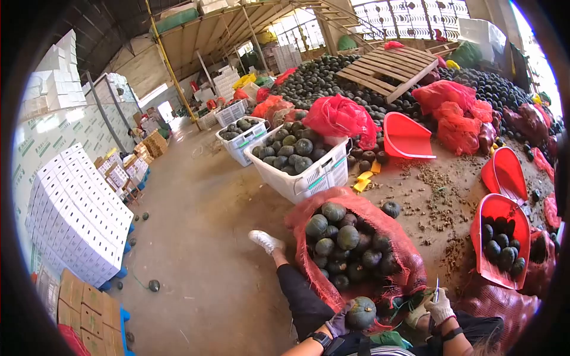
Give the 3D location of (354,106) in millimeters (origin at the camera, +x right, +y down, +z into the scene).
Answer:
(382, -415, 1004)

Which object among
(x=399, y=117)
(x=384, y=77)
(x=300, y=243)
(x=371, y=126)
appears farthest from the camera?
(x=384, y=77)

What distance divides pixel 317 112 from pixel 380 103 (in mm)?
1018

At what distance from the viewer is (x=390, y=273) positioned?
22.67 inches

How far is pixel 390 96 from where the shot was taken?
1513 mm

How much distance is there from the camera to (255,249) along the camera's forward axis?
103.0 cm

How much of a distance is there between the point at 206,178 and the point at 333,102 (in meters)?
1.439

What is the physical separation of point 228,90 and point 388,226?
183.10 inches

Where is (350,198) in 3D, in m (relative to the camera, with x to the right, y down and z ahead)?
(0.290, 0.114, 0.848)

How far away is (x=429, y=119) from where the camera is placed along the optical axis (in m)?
1.206

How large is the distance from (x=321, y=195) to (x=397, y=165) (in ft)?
2.159

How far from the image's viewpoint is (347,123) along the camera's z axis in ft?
3.150

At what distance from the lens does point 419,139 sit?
3.435 ft

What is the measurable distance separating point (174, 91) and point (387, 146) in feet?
26.180

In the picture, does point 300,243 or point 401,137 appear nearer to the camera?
point 300,243

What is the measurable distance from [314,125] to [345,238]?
0.680 meters

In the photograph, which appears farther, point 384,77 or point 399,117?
point 384,77

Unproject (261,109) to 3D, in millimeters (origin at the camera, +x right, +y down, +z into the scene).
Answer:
(-342, -772, 2038)

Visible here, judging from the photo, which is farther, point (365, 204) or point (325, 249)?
point (365, 204)

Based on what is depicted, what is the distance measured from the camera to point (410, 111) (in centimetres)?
141.0

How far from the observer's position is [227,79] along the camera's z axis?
13.706ft

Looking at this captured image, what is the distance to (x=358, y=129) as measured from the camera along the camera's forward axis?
0.968 metres

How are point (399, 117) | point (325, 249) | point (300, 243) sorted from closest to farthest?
1. point (325, 249)
2. point (300, 243)
3. point (399, 117)
